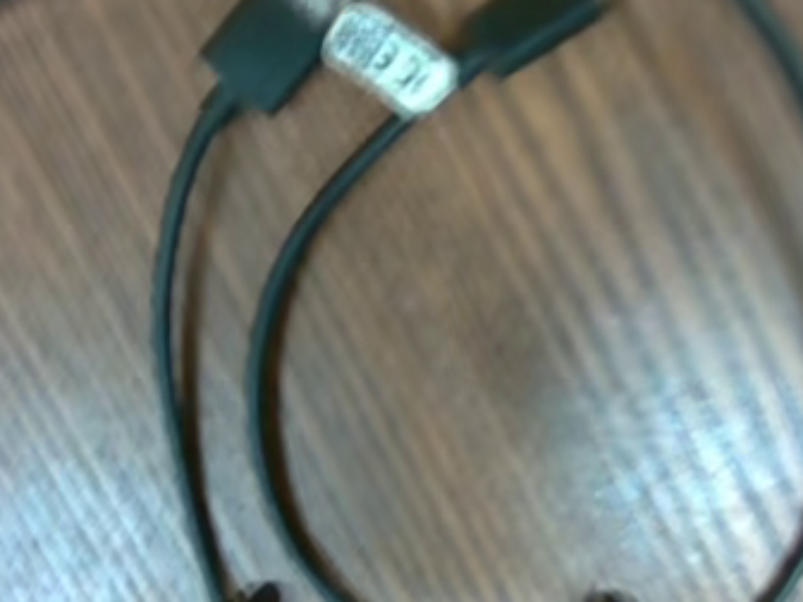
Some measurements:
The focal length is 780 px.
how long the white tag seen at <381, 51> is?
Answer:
Approximately 2.3 cm
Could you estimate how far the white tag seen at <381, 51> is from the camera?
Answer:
Approximately 12.9 cm
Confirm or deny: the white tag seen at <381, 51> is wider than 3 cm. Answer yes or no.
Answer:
No
